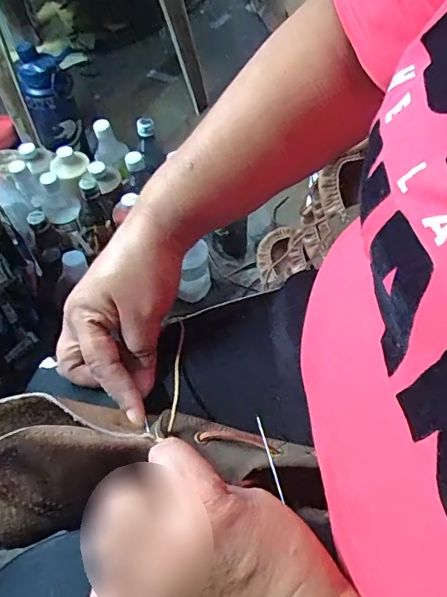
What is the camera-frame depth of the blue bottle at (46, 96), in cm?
91.6
